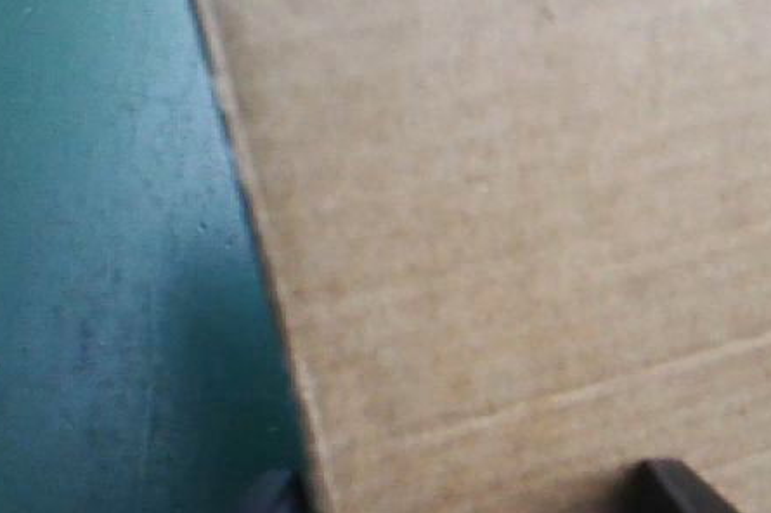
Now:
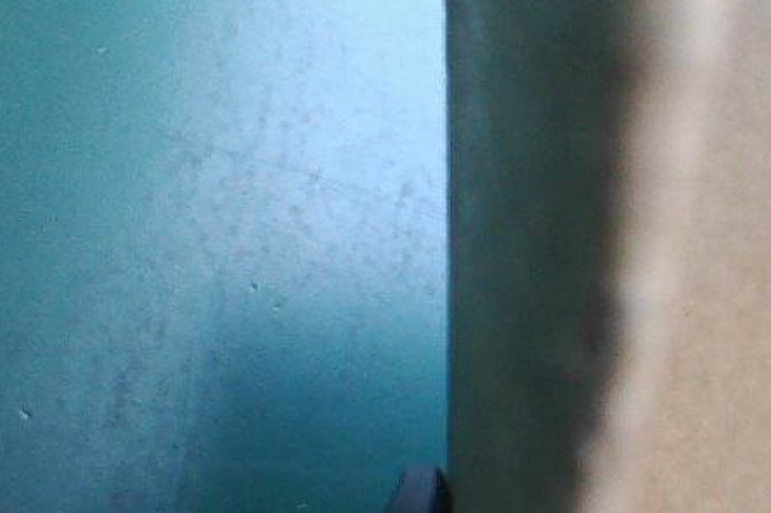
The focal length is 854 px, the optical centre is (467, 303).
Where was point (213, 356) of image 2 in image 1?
[171, 296]
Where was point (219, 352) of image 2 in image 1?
[176, 292]
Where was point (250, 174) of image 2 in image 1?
[187, 118]
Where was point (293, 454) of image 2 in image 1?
[259, 382]
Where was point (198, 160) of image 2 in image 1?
[134, 109]
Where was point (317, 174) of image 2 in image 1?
hidden
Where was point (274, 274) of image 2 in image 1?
[222, 213]
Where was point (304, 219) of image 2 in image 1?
hidden
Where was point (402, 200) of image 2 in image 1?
hidden
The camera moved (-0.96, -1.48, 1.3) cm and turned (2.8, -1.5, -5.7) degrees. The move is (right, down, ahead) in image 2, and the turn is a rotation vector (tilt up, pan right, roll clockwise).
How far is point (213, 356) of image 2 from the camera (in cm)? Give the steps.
Match in image 1: (171, 296)
Lens distortion: small
Without the rotation = (171, 296) rotated by (-2.8, 1.5, 5.7) degrees = (196, 310)
Shift in y = 310 - 356 = -46 px
Pixels from centre = 310 - 303 = 7 px
Depth = (focal length * move down - pixels from centre * move ahead) / shift = (854 * (-1.48) - 7 * 1.3) / (-46) = (-1263.92 - 9.1) / (-46) = -1273.02 / (-46) = 27.7 cm
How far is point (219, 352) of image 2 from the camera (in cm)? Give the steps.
Match in image 1: (176, 292)
Lens distortion: small
Without the rotation = (176, 292) rotated by (-2.8, 1.5, 5.7) degrees = (201, 306)
Shift in y = 306 - 352 = -46 px
Pixels from centre = 306 - 303 = 3 px
Depth = (focal length * move down - pixels from centre * move ahead) / shift = (854 * (-1.48) - 3 * 1.3) / (-46) = (-1263.92 - 3.9) / (-46) = -1267.82 / (-46) = 27.6 cm
